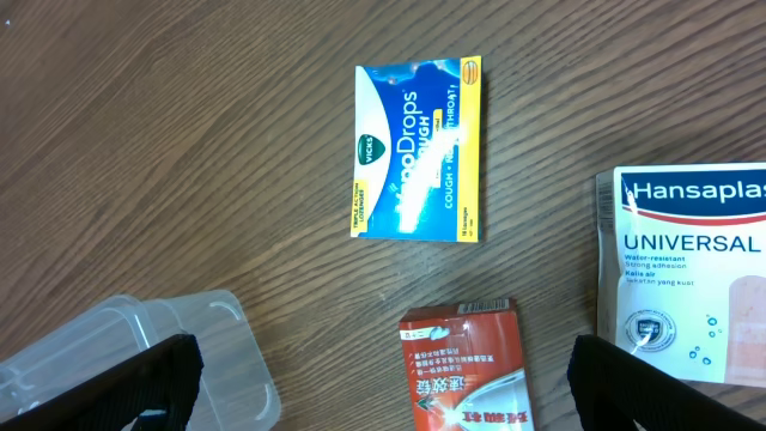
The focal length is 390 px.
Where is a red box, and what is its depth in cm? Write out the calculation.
Position in the image: (461, 340)
Opposite edges: (409, 379), (524, 362)
Size in pixels = √((524 - 409)² + (379 - 362)²) = 116 px
Physical size ≈ 6.8 cm
Distance from the camera = focal length × physical size / size in pixels = 390 × 6.8 / 116 = 22.9 cm
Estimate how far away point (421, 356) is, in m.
0.234
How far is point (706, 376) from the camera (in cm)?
18.6
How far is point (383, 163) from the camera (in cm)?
24.5
